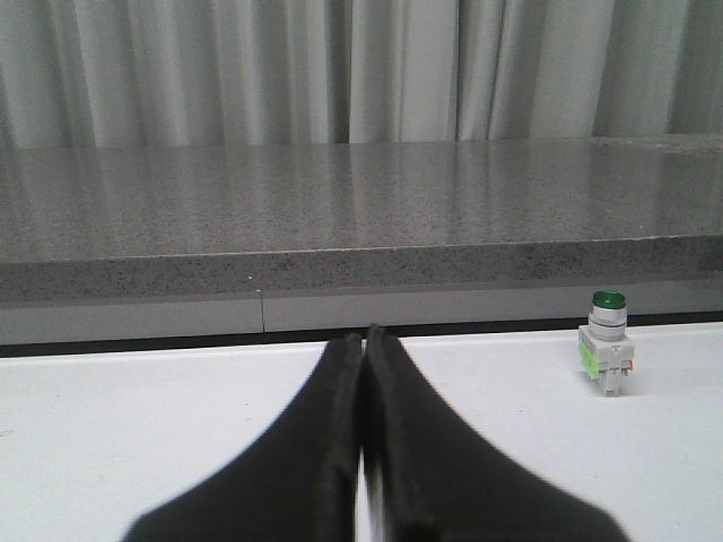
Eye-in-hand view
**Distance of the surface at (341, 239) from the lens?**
21.1 inches.

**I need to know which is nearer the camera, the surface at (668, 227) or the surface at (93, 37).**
The surface at (668, 227).

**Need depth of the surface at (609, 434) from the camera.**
16.0 inches.

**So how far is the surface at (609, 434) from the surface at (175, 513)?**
16.3 inches.

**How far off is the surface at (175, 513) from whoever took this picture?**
2.4 inches.

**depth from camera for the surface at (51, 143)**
43.3 inches.

